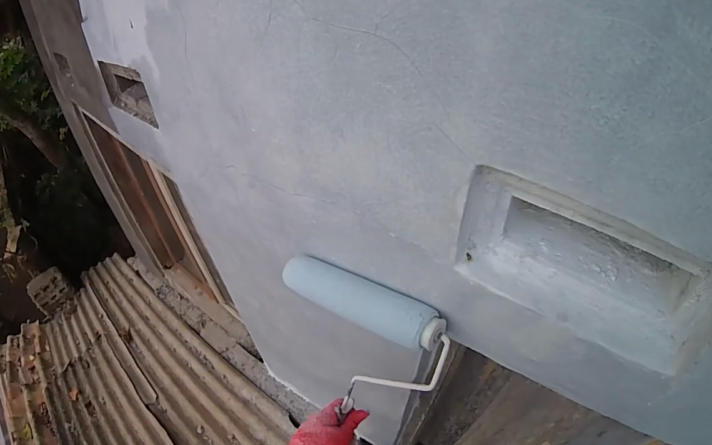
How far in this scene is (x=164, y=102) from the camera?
0.566 m

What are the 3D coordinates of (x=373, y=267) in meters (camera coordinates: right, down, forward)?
(0.022, 0.054, 0.468)

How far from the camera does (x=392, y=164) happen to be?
345 millimetres

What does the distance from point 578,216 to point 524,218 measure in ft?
0.302

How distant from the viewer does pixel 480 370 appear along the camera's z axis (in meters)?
0.665

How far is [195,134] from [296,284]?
28.5 cm

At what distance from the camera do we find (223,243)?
0.798 meters

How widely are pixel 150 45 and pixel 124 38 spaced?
113mm

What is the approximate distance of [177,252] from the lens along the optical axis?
1.896 metres

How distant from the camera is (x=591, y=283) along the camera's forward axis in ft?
1.050

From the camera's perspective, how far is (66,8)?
649mm

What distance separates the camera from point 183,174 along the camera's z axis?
695 millimetres

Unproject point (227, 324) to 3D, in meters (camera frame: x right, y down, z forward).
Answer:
(-0.590, 0.496, 1.708)

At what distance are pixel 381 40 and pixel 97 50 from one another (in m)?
0.758

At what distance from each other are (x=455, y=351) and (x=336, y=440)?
0.680 feet

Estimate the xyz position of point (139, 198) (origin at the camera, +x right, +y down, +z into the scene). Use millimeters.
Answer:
(-1005, -98, 1590)

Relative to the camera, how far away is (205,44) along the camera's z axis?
40.2cm

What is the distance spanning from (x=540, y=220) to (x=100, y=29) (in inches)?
33.24
